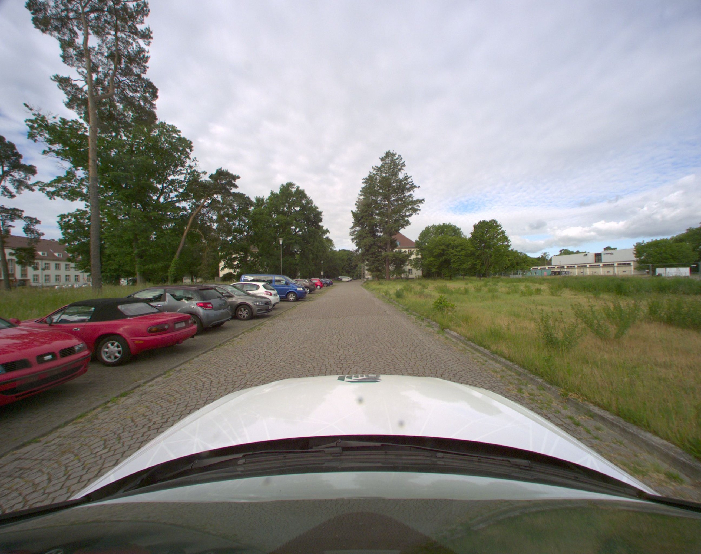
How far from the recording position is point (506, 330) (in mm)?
5868

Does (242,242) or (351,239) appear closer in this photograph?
(242,242)

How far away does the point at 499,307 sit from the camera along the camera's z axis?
437 inches

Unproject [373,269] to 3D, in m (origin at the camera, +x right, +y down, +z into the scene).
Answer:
(4.01, -1.42, 59.89)

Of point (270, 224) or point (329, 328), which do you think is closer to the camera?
point (329, 328)

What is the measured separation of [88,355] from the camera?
393cm

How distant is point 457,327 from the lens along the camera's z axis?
7108 mm

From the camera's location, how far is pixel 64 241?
52.6 metres

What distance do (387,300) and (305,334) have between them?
11.3m

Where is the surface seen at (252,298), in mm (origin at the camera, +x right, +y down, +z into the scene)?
(-4222, 915, 10719)

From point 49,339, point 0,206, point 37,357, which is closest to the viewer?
point 37,357

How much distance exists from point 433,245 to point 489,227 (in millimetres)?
18077

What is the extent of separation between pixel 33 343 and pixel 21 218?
54.1 meters

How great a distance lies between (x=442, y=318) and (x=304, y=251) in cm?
7202

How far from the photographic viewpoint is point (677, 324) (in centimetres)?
643

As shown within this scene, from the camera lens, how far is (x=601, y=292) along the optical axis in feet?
44.6

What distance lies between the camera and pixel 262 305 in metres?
10.9

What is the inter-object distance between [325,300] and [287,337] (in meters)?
11.5

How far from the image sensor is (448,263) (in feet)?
229

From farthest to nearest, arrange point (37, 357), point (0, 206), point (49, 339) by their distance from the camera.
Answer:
1. point (0, 206)
2. point (49, 339)
3. point (37, 357)

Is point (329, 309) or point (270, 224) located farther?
point (270, 224)

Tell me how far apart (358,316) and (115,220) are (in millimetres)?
42437

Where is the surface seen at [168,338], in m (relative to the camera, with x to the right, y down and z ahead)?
(-3.80, 1.26, 5.32)
